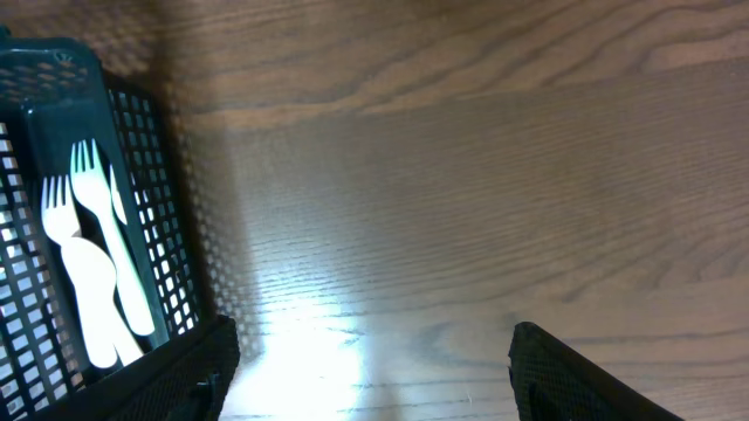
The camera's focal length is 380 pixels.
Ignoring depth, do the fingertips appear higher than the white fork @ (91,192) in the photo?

Nope.

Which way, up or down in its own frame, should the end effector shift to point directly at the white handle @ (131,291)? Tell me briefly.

It's down in the gripper's frame.

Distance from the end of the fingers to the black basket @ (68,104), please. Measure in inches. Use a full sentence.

Right now, the black basket @ (68,104) is 12.4 inches from the gripper tips.

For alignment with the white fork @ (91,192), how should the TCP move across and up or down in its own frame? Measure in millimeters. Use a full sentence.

The gripper should go 211 millimeters to the left and 35 millimeters down.

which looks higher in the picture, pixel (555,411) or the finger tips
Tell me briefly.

In the picture, the finger tips appear higher than pixel (555,411).

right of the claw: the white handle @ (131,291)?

nope

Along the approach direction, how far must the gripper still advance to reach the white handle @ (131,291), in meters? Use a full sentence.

The along-axis distance from the fingertips to the white handle @ (131,291) works out to 0.171 meters.

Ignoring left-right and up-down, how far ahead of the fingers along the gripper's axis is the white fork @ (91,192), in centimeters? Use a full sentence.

The axial distance from the jaws to the white fork @ (91,192) is 18.9 centimeters.

